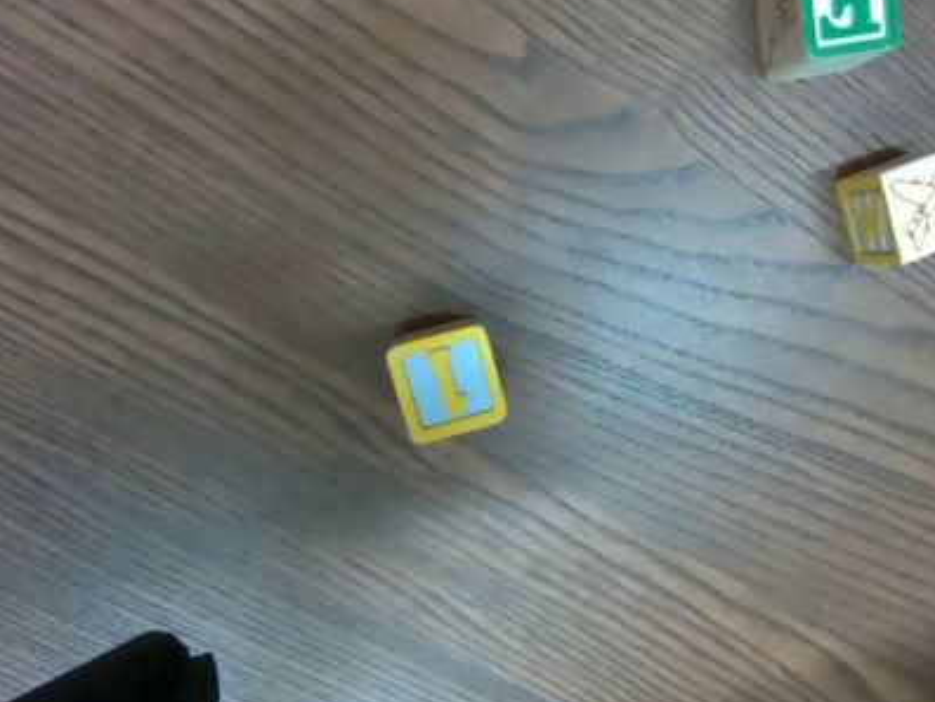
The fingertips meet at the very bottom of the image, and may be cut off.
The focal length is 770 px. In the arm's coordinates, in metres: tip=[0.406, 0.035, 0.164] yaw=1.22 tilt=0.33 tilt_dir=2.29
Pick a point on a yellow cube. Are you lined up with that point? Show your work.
Yellow cube: at (440, 360)
Going straight down, the gripper lands at: (484, 425)
Offset right in the image ≈ -0.014 m
Offset up in the image ≈ 0.025 m
Image right, in the arm's axes = (cos(yaw), sin(yaw)) = (cos(1.22), sin(1.22)) = (0.344, 0.939)
Image up, in the arm's axes = (-sin(yaw), cos(yaw)) = (-0.939, 0.344)
Move = offset right × image right + offset up × image up = -0.014 × (0.344, 0.939) + 0.025 × (-0.939, 0.344) = (-0.028, -0.005) m
New position = tip + move = (0.406, 0.035) + (-0.028, -0.005) = (0.378, 0.030) m
Distance to move = √((-0.028)² + (-0.005)²) = 0.028 m
Lined up (within 0.02 m)? 0.028 ≥ 0.02, so no
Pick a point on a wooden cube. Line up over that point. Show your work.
Wooden cube: at (829, 20)
Going straight down, the gripper lands at: (484, 425)
Offset right in the image ≈ 0.099 m
Offset up in the image ≈ 0.125 m
Image right, in the arm's axes = (cos(yaw), sin(yaw)) = (cos(1.22), sin(1.22)) = (0.344, 0.939)
Image up, in the arm's axes = (-sin(yaw), cos(yaw)) = (-0.939, 0.344)
Move = offset right × image right + offset up × image up = 0.099 × (0.344, 0.939) + 0.125 × (-0.939, 0.344) = (-0.083, 0.136) m
New position = tip + move = (0.406, 0.035) + (-0.083, 0.136) = (0.323, 0.171) m
Distance to move = √((-0.083)² + 0.136²) = 0.159 m
Lined up to begin with (within 0.02 m)? 0.159 ≥ 0.02, so no
